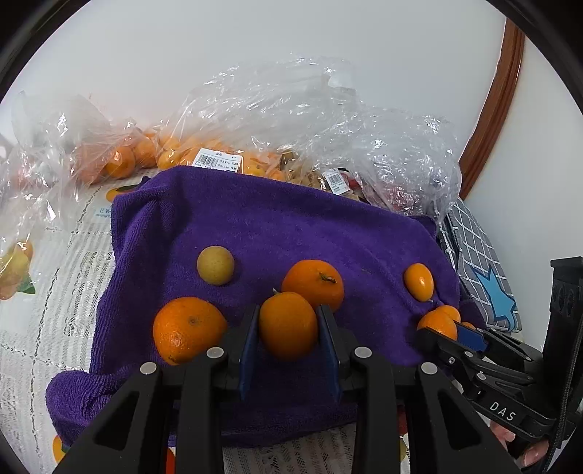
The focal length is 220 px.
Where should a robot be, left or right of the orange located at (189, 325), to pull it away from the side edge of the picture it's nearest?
Right.
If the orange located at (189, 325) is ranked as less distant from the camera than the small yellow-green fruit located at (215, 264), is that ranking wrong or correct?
Correct.
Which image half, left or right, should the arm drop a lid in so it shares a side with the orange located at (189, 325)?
Left.
